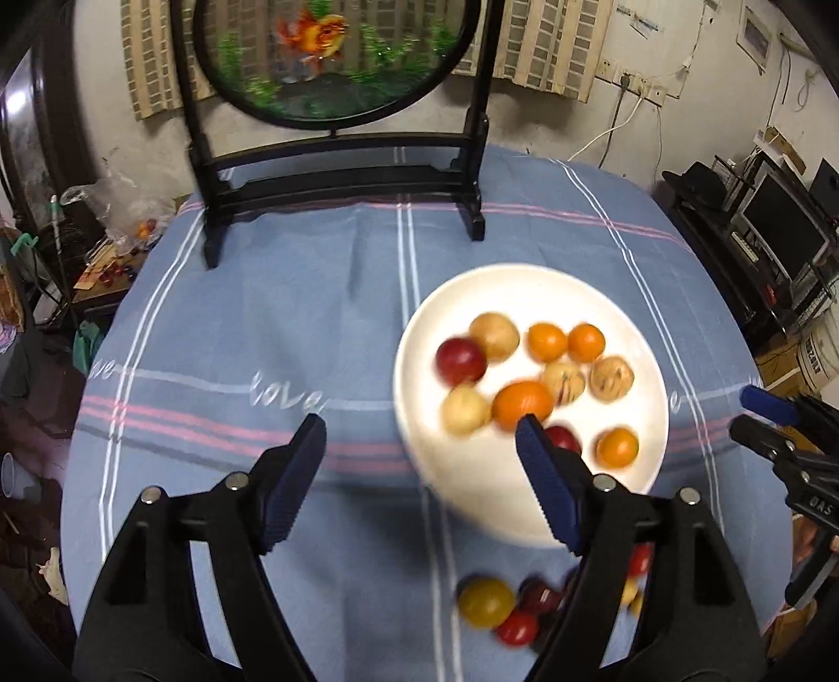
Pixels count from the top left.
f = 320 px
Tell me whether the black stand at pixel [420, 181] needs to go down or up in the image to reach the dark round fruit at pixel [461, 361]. down
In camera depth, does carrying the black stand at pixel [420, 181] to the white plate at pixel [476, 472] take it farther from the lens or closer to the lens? closer
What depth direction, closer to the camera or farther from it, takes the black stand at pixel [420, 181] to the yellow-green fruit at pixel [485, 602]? closer
